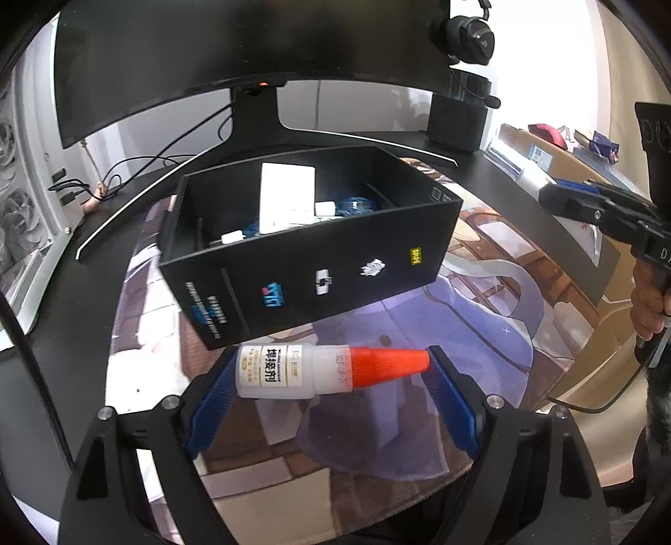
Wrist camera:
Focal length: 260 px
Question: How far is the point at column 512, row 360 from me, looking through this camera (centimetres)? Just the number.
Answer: 14.1

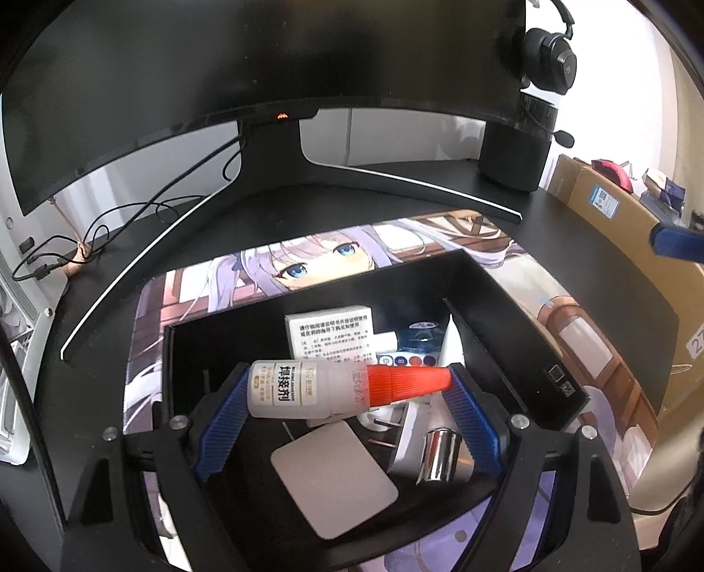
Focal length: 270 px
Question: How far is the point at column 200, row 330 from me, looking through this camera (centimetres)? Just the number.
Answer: 11.8

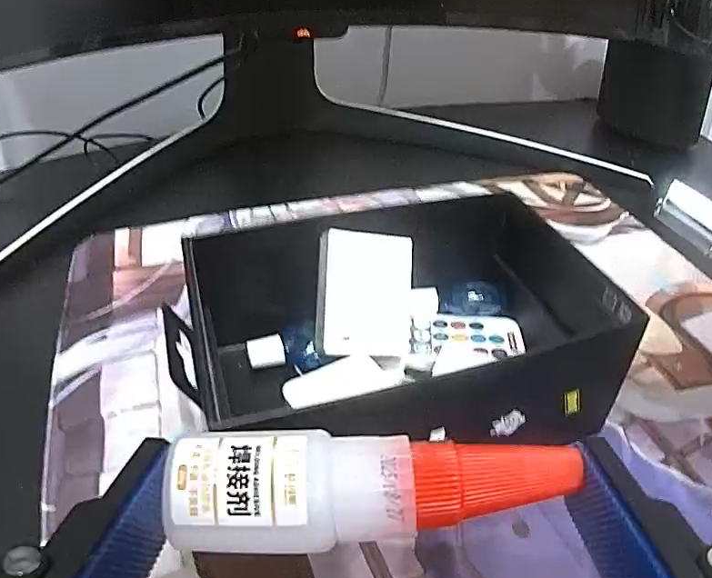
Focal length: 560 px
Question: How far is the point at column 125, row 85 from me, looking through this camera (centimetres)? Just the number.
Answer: 53.5

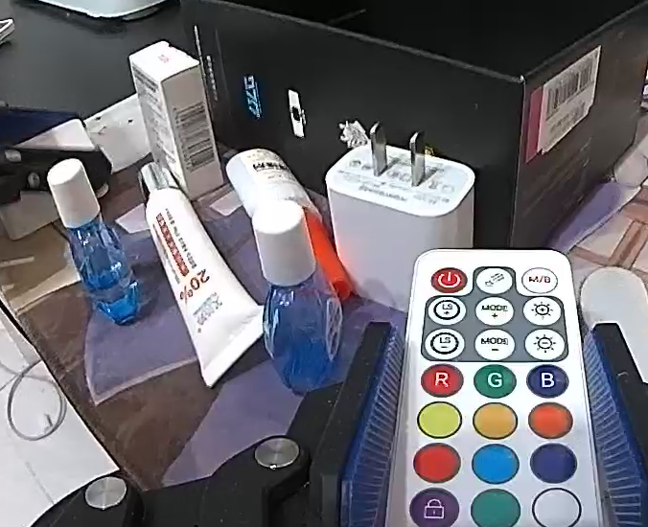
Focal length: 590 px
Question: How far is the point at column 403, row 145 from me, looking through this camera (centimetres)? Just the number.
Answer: 18.5

